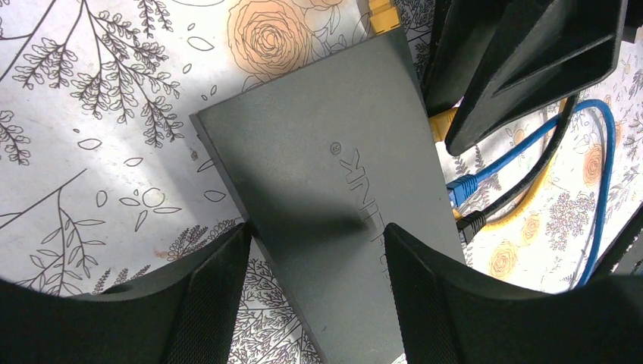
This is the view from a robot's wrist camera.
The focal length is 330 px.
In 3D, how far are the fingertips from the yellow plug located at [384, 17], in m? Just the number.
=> 0.105
